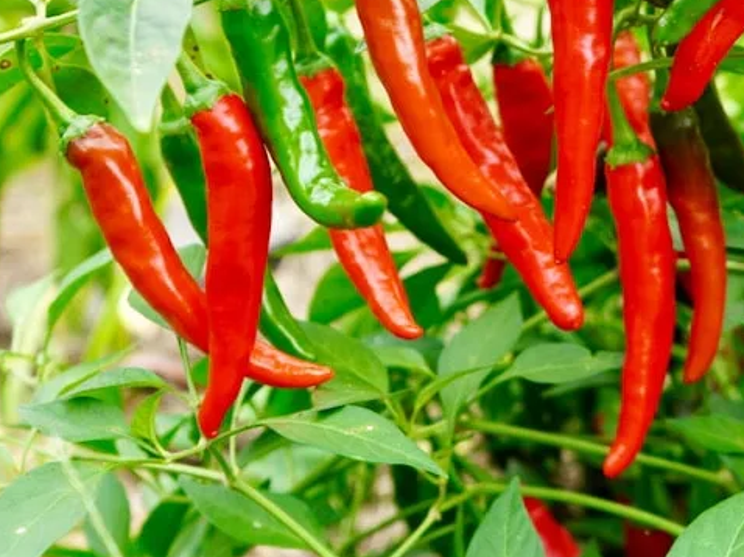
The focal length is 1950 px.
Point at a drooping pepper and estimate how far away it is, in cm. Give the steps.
Location: (642, 283)
Edges: (615, 98), (631, 464)
Size in pixels = sqrt((631 - 615)^2 + (464 - 98)^2) = 366 px
Physical size: about 9.1 cm
Depth = focal length * physical size / size in pixels = 1950 * 9.1 / 366 = 48.5 cm
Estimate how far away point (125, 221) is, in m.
0.46
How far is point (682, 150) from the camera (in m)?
0.50
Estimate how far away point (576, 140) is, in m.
0.45
